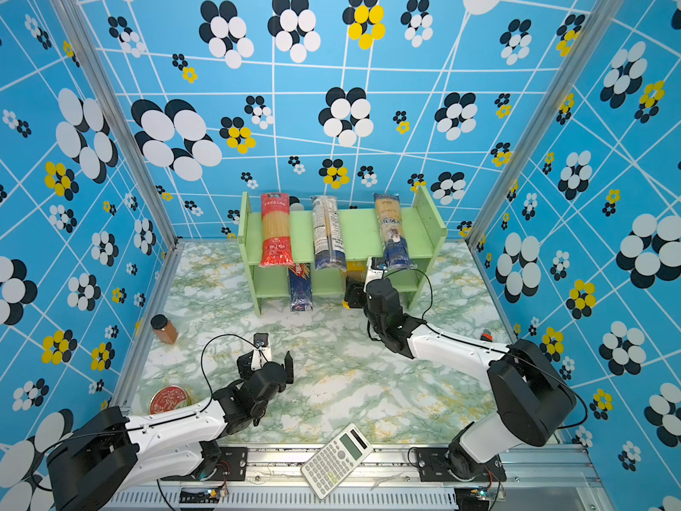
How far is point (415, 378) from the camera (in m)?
0.885
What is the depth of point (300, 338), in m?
0.968
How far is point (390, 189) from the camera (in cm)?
108.6
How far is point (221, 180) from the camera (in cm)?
106.7
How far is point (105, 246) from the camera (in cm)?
87.2
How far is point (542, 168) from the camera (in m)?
0.899
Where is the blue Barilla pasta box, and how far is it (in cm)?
(300, 288), 88.0 cm
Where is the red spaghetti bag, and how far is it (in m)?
(276, 245), 0.777 m
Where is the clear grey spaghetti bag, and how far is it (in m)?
(329, 248), 0.785 m
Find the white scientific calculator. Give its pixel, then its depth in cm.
(324, 472), 72.8 cm
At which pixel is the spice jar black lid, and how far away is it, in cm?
(158, 321), 89.7 cm
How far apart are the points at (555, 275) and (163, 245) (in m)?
1.294
